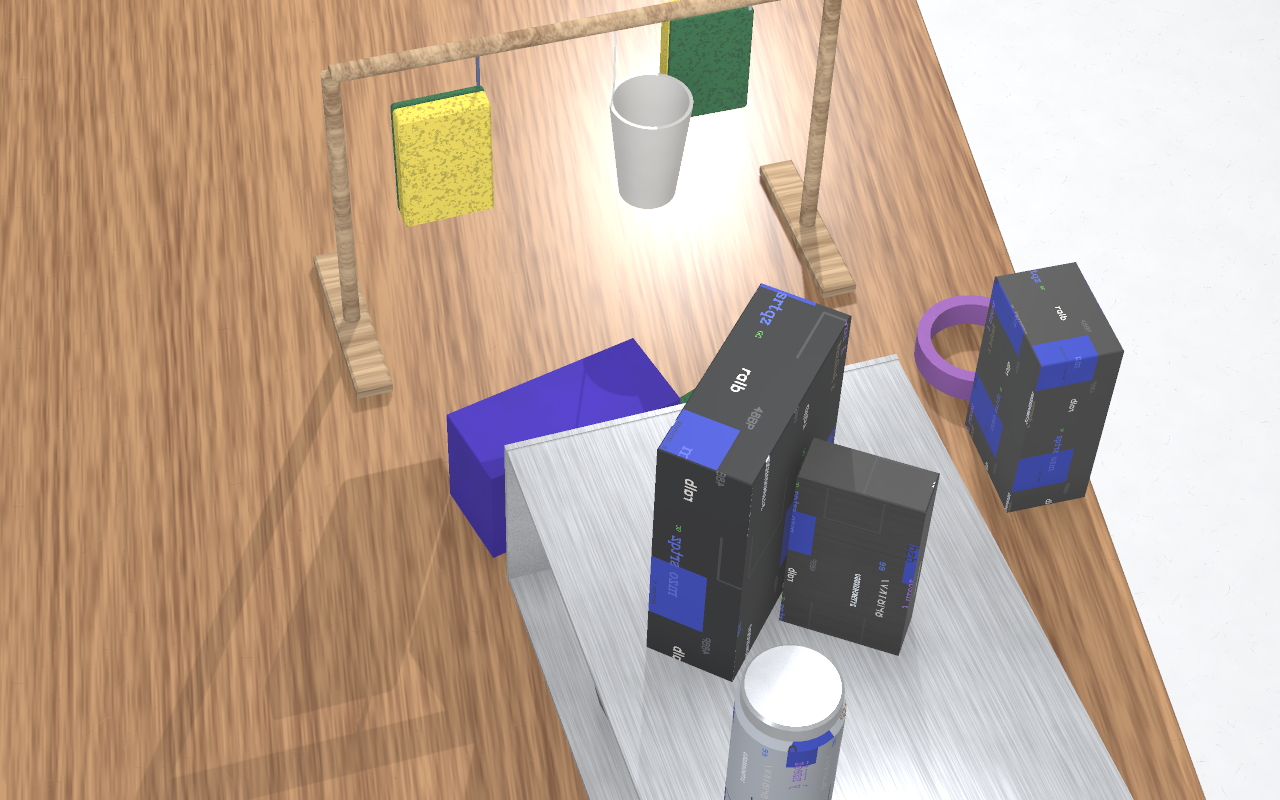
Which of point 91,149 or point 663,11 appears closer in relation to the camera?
point 663,11

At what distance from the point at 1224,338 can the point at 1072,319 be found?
1423mm

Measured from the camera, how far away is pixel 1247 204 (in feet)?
10.854

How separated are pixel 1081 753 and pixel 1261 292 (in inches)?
69.60

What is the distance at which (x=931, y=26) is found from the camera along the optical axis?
3.536m

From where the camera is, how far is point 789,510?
155.9cm

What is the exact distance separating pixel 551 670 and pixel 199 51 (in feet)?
2.519

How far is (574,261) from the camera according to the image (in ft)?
6.745

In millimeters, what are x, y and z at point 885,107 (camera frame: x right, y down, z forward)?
(225, -268, 2196)

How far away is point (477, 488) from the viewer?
5.944 feet

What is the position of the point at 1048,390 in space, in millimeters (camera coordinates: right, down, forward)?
(304, -7, 1782)

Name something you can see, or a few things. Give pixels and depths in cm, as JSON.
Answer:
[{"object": "sponge", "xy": [710, 57], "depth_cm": 189.6}]

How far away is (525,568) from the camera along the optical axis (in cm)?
182.3

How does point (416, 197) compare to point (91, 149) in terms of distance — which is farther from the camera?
point (91, 149)

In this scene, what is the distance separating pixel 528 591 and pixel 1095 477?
133.2cm

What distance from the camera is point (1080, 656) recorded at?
180.1 cm

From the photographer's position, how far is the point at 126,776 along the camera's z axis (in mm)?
1708

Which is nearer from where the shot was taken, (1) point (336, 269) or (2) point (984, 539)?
(2) point (984, 539)
